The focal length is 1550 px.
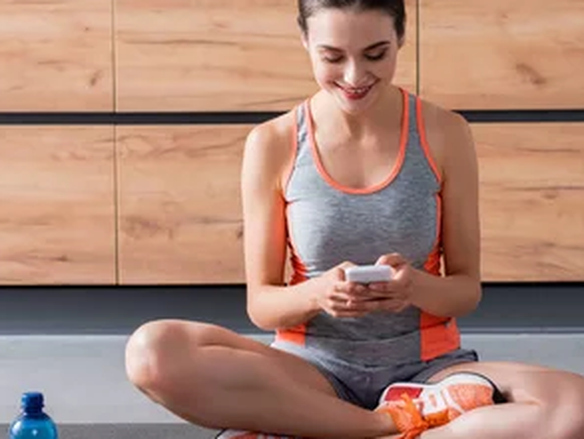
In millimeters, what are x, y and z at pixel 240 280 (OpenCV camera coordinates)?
(-114, 134, 3459)

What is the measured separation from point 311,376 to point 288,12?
135 centimetres

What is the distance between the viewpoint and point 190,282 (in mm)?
3466

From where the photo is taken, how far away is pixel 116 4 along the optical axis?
3.41m

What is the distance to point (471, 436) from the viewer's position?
2131 mm

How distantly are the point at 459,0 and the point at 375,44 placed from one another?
132 cm

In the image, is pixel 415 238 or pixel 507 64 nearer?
pixel 415 238

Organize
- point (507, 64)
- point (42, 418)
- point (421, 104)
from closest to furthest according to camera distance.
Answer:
point (42, 418), point (421, 104), point (507, 64)

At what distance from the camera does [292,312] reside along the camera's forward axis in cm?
221

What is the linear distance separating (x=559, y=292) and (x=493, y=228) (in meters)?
0.22

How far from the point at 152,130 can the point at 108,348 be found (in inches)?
18.9

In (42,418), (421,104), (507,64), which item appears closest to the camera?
(42,418)

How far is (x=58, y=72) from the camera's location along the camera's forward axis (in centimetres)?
343

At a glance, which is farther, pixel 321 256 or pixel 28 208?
pixel 28 208

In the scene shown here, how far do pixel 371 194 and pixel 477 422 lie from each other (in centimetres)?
36

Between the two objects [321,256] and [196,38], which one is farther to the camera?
[196,38]

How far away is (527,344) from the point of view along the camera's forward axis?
131 inches

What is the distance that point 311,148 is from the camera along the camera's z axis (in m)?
2.29

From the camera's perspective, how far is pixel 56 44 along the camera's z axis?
11.2 feet

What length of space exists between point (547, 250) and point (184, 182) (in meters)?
0.81

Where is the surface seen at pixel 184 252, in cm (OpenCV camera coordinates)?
(-24, 7, 346)

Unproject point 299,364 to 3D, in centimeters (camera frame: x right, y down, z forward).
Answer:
(1, 20, 222)

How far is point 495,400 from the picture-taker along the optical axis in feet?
7.16
